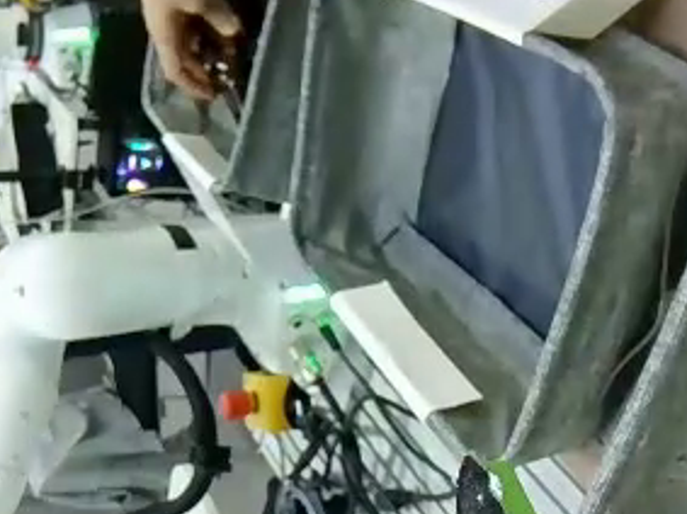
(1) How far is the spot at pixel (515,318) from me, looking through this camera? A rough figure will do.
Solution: 56 centimeters
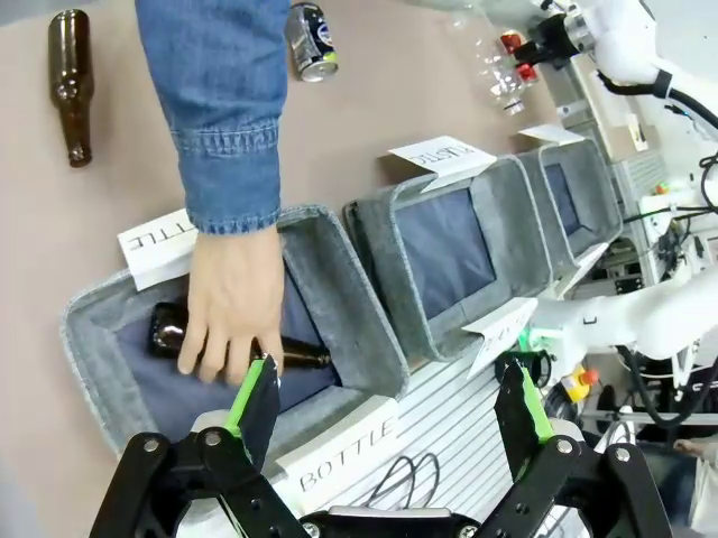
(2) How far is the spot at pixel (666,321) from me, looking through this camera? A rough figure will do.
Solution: 61 centimeters
